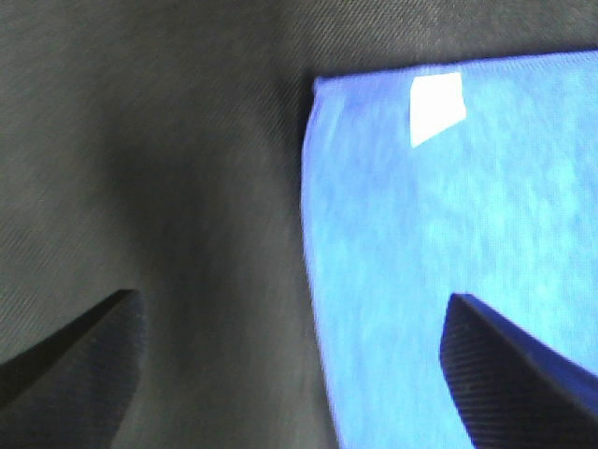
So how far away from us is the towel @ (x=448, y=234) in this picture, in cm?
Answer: Roughly 23.7 cm.
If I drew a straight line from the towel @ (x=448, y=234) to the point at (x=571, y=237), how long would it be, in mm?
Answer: Roughly 71 mm.
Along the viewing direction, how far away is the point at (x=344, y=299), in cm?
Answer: Roughly 23.3 cm.
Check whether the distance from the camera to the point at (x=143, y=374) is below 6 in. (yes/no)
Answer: No.
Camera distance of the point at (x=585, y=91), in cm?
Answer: Roughly 23.5 cm.
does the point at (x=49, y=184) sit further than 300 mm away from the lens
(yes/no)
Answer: No.
